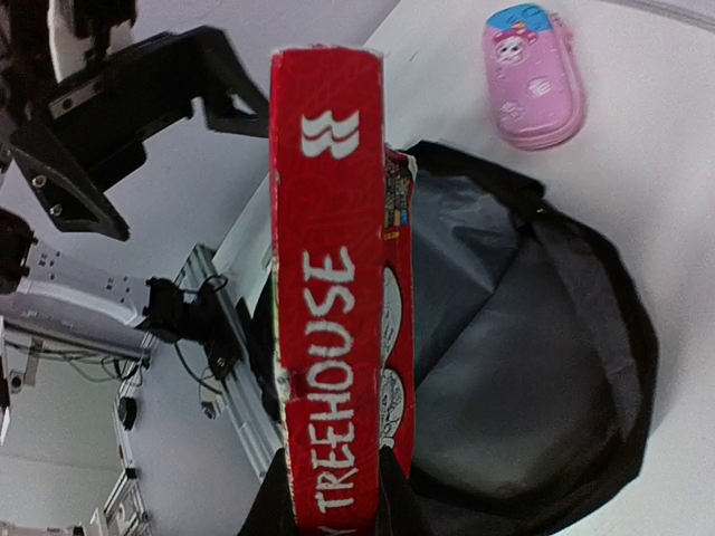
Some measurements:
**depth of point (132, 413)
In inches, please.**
roughly 30.3 inches

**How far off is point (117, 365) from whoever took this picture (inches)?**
roughly 30.4 inches

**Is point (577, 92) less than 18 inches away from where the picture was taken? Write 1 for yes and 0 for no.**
1

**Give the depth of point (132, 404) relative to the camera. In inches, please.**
roughly 30.7 inches

